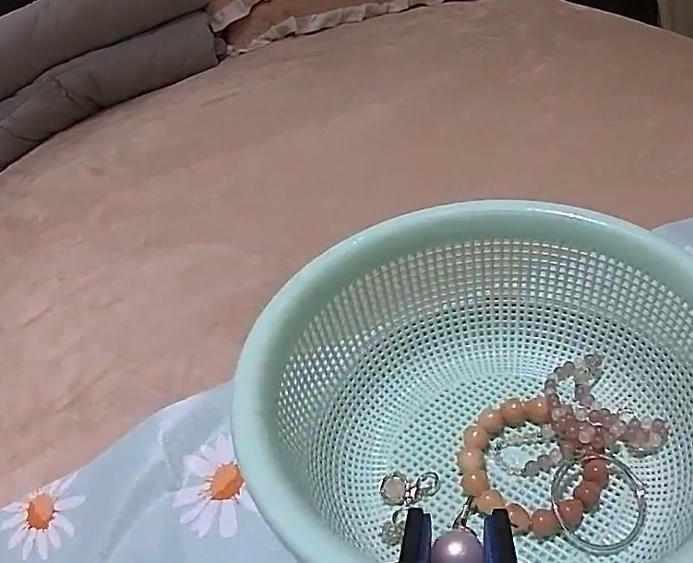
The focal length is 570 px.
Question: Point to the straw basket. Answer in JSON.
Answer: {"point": null}

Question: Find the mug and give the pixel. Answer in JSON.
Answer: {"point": null}

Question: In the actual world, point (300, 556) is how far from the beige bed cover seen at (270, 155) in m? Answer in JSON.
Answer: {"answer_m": 0.492}

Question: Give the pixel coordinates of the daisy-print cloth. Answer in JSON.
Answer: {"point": [104, 552]}

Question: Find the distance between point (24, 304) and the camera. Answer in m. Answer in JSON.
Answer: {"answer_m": 0.494}

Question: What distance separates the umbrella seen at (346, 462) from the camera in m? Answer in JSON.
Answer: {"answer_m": null}

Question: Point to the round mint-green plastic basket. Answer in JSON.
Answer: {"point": [307, 358]}

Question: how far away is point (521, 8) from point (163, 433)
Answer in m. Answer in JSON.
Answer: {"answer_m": 1.057}

